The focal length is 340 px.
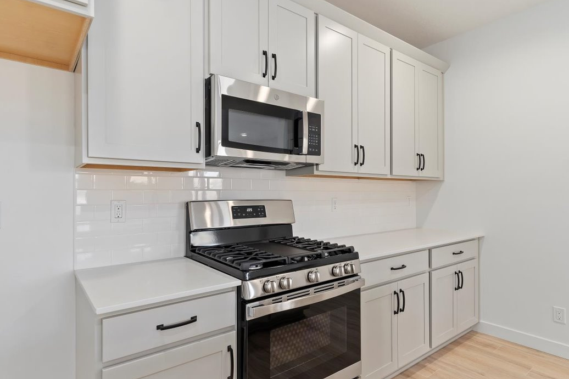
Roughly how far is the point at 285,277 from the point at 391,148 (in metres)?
1.74

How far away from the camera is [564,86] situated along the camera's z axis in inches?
108

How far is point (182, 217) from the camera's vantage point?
6.51ft

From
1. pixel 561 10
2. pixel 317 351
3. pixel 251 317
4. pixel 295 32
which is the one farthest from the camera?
pixel 561 10

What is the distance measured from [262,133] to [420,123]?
1851 mm

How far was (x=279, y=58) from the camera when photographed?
2075 mm

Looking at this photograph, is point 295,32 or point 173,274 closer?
point 173,274

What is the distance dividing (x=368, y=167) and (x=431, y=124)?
1092mm

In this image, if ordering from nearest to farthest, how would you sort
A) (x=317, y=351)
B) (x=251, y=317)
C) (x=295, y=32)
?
(x=251, y=317) → (x=317, y=351) → (x=295, y=32)

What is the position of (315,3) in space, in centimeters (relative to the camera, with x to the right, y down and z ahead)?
(20, -120, 223)

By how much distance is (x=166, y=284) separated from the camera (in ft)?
4.60

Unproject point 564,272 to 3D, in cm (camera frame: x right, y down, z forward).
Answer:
(219, 65, 274)

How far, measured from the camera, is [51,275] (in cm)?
161

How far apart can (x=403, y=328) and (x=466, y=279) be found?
40.5 inches

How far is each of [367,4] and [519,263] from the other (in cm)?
252

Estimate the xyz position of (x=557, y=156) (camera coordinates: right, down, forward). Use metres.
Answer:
(2.16, -0.26, 2.78)

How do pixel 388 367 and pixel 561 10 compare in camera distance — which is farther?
pixel 561 10

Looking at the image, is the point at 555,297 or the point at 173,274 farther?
the point at 555,297

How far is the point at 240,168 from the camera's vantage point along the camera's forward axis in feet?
7.33

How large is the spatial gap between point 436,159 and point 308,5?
6.43ft

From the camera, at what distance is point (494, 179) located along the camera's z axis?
3136mm

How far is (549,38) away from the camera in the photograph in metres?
2.82

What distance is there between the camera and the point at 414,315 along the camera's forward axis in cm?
246
